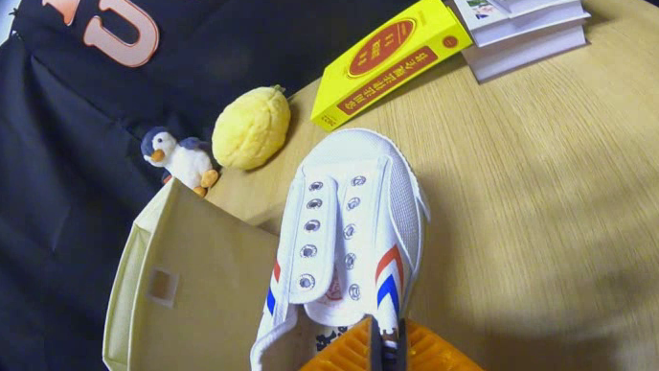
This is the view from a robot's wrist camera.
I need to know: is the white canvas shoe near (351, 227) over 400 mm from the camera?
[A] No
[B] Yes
A
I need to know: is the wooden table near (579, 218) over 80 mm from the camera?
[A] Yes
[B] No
A
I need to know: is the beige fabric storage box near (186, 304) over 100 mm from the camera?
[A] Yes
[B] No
A
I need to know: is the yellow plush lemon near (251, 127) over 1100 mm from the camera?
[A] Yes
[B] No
B
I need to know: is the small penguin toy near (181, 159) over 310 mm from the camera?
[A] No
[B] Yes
B
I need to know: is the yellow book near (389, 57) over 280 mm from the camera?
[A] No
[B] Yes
B
